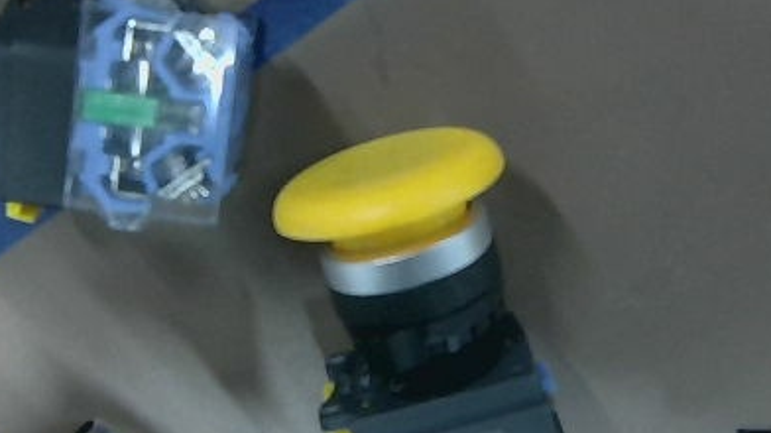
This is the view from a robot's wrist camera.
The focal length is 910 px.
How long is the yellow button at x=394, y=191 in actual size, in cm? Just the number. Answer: 3.8
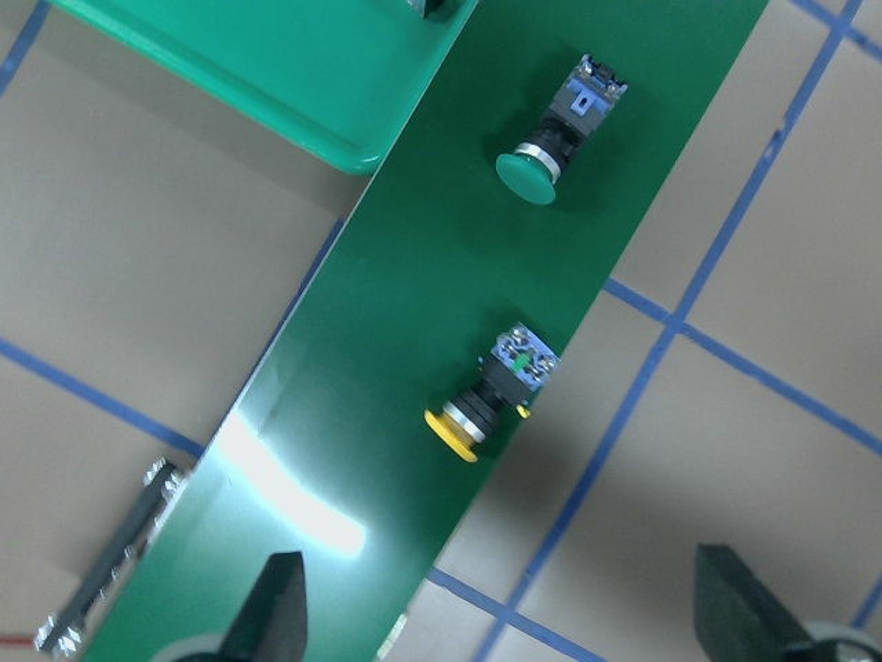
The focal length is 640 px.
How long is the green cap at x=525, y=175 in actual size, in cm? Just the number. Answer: 3.8
